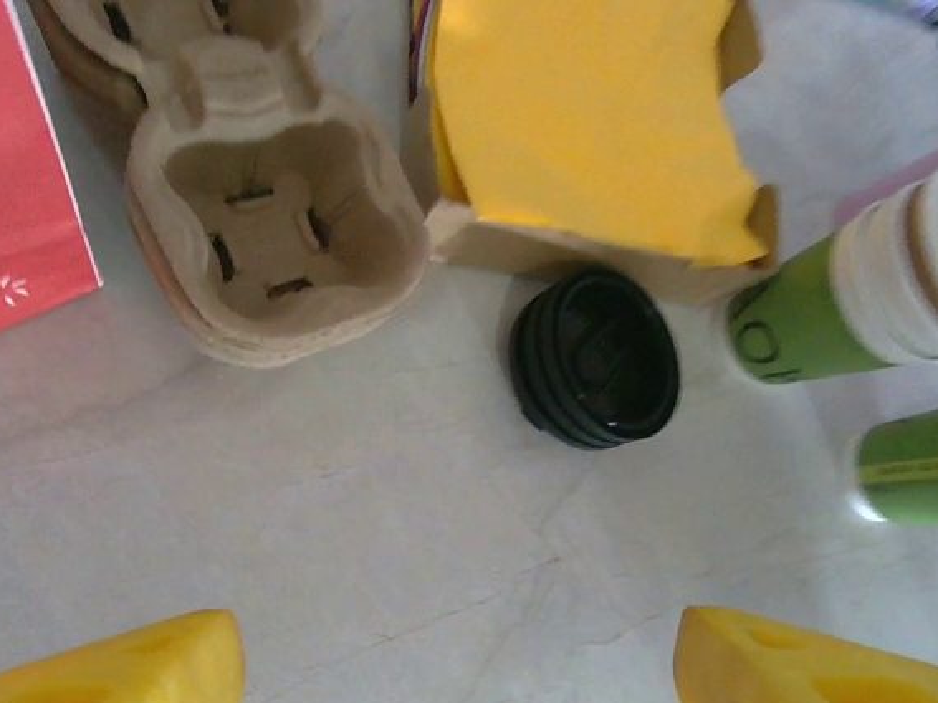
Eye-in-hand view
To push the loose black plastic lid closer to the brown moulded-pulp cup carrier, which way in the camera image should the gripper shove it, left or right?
left
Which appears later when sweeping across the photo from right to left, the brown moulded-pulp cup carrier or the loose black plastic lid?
the brown moulded-pulp cup carrier
